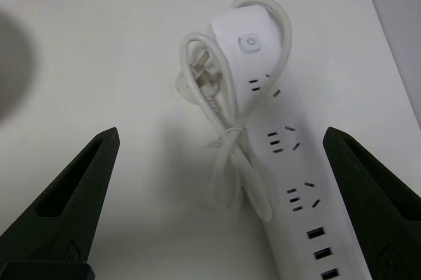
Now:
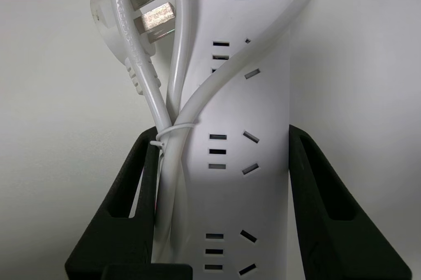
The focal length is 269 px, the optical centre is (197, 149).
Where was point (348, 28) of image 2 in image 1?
[325, 72]
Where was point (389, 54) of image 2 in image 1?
[356, 91]
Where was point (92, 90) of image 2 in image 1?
[141, 108]
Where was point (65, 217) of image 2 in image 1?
[118, 203]
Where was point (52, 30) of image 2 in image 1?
[112, 63]
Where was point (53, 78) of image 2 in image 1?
[112, 98]
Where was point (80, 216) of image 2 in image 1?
[129, 203]
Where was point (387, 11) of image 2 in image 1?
[353, 61]
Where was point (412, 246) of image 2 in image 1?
hidden
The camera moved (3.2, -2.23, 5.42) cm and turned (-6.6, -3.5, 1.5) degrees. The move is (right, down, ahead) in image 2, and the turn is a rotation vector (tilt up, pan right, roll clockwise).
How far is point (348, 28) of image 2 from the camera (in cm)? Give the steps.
Same point in image 1: (325, 72)
Lens distortion: small
With the camera's turn undone = (325, 72) rotated by (6.6, 3.5, -1.5) degrees = (349, 30)
Parallax in y = 30 - 28 = 2 px, too small to triangulate
Estimated depth ~ 20.4 cm
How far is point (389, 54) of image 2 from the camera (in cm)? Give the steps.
Same point in image 1: (356, 91)
Lens distortion: small
With the camera's turn undone = (356, 91) rotated by (6.6, 3.5, -1.5) degrees = (383, 50)
Parallax in x = 383 - 389 = -6 px, too small to triangulate
Estimated depth ~ 20.6 cm
